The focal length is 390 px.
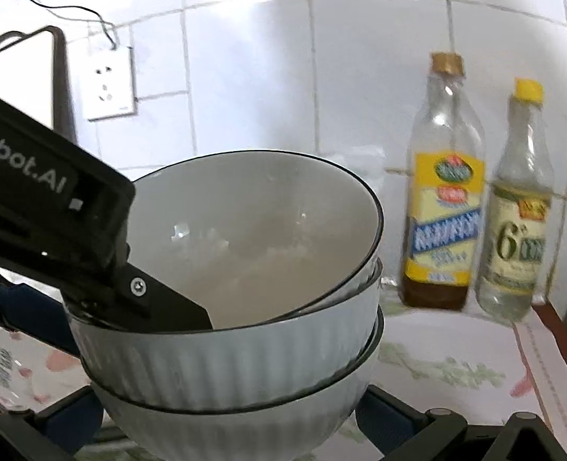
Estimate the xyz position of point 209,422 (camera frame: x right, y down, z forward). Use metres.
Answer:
(-0.017, 0.046, 0.086)

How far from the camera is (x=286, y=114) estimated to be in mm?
444

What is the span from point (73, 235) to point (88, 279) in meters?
0.018

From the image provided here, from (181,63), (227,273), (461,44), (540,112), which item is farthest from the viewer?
(181,63)

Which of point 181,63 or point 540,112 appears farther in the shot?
point 181,63

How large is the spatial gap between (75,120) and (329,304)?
0.554 m

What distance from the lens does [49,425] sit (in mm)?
78

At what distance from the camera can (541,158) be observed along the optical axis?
342 millimetres

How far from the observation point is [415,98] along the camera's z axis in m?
0.402

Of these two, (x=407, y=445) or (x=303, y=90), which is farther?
(x=303, y=90)

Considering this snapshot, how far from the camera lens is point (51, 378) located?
0.789 feet

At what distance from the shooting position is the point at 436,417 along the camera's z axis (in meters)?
0.084

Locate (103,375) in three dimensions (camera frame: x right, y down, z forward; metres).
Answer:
(-0.047, 0.037, 0.091)

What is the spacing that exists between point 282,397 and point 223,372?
18 millimetres

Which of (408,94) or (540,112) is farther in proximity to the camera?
(408,94)

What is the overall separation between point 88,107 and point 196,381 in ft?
1.722

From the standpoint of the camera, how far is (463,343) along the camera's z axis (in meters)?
0.335

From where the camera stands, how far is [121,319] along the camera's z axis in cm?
9.0

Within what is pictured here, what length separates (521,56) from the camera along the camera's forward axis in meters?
0.351

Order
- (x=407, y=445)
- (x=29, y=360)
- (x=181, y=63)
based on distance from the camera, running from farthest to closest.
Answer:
1. (x=181, y=63)
2. (x=29, y=360)
3. (x=407, y=445)

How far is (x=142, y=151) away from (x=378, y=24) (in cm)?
33.8

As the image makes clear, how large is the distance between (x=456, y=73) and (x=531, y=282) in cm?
22.5

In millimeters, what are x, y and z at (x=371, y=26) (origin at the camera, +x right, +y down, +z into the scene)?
(102, -228, 388)
